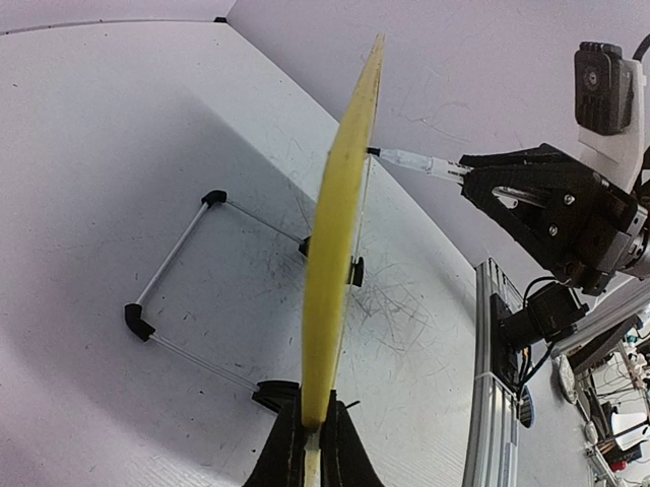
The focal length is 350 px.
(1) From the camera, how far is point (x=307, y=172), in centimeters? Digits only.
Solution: 44.1
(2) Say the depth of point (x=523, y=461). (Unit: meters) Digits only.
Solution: 0.370
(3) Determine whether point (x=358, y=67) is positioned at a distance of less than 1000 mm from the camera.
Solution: yes
